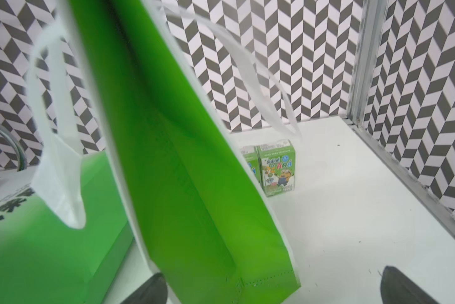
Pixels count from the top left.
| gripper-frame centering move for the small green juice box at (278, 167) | Right 25 mm, then down 56 mm. |
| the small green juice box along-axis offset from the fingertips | 205 mm. |
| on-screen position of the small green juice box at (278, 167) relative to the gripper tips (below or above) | Above. |
